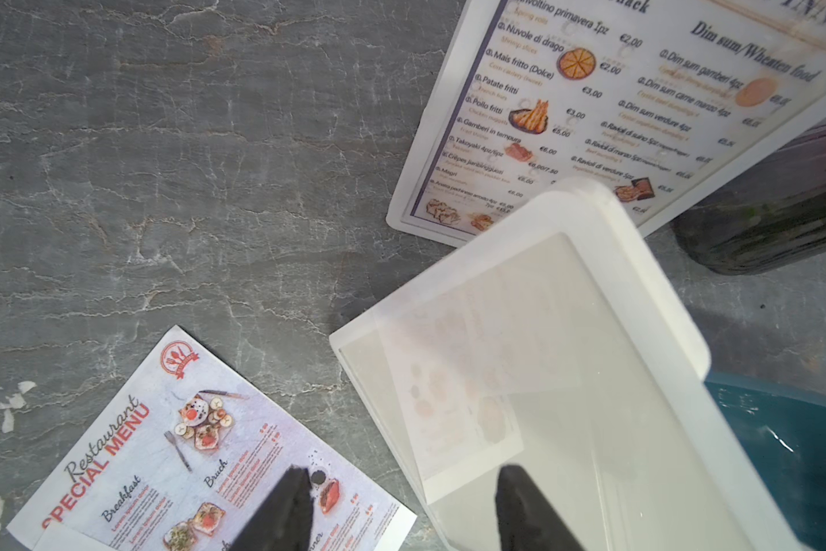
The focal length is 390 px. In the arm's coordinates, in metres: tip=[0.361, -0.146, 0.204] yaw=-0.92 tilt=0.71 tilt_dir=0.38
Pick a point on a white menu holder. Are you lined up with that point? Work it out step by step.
White menu holder: at (535, 357)
Where the gripper would land if lowered straight down: (336, 405)
Gap right in the picture ≈ 0.050 m
Gap up in the picture ≈ 0.031 m
Picture right, in the arm's axes = (cos(yaw), sin(yaw)) = (cos(-0.92), sin(-0.92)) = (0.606, -0.796)
Picture up, in the arm's axes = (-sin(yaw), cos(yaw)) = (0.796, 0.606)
Move = gap right · picture right + gap up · picture up = 0.050 · (0.606, -0.796) + 0.031 · (0.796, 0.606) = (0.055, -0.021) m
Goal = tip + move = (0.361, -0.146) + (0.055, -0.021) = (0.416, -0.167) m
Distance to move = √(0.055² + (-0.021)²) = 0.059 m
Lined up (within 0.02 m)? 0.059 ≥ 0.02, so no
